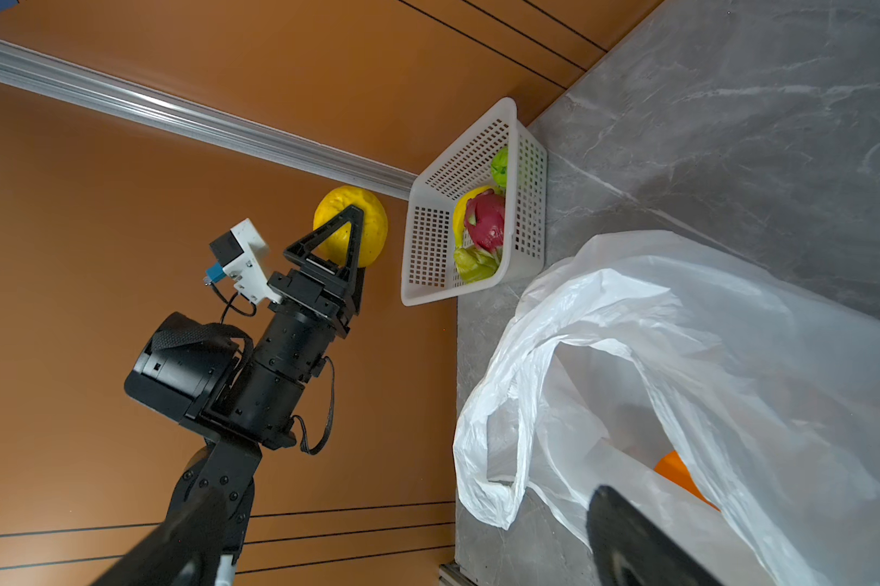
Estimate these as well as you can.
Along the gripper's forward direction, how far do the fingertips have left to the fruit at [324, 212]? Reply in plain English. The fruit at [324, 212]: 291 millimetres.
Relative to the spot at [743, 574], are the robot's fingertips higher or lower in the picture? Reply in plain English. The robot's fingertips are higher in the picture.
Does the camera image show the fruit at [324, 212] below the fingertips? No.
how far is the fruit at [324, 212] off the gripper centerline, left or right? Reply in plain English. 74 millimetres to the left, approximately.
